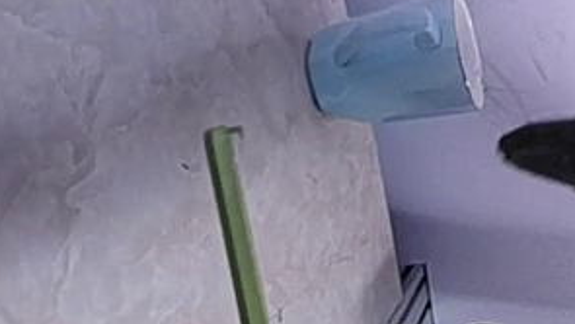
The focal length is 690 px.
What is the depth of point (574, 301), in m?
0.614
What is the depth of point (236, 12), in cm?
39.5
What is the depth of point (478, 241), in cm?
64.8
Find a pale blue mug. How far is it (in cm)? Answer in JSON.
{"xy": [404, 63], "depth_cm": 42.1}
